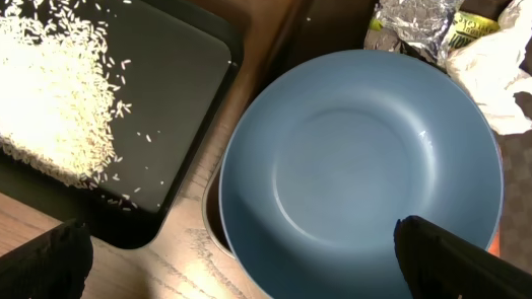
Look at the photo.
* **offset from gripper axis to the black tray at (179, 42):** Left by 5 cm / up by 1 cm.
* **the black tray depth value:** 27 cm.
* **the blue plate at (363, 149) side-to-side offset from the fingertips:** Right by 10 cm.
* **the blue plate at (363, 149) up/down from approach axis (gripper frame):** Down by 7 cm.
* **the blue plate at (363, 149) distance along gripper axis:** 17 cm.
